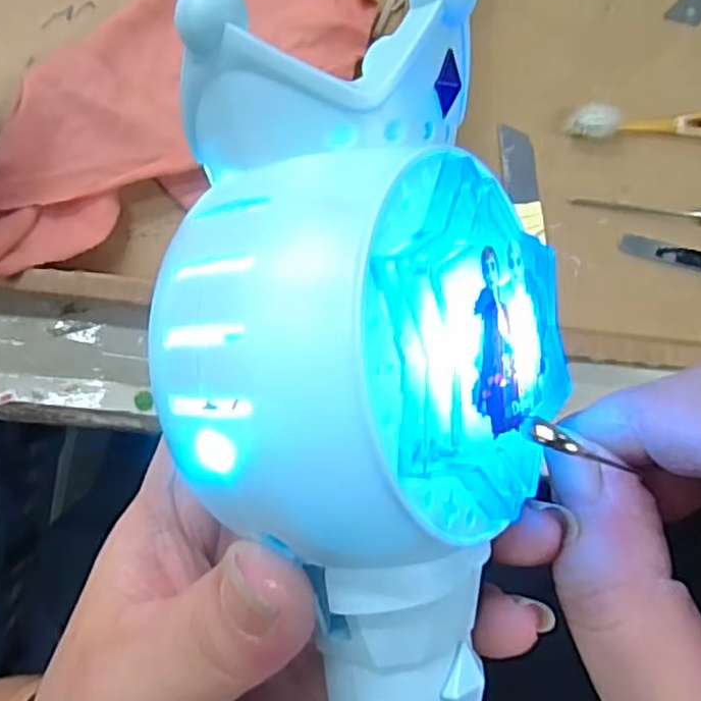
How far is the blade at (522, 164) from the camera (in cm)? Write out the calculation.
Opposite edges: (511, 126), (521, 203)
Physical span: about 4.3 cm
Span in the image = sqrt((521 - 511)^2 + (203 - 126)^2) = 78 px
Focal length: about 710 px
Depth = focal length * physical span / span in the image = 710 * 4.3 / 78 = 39.1 cm
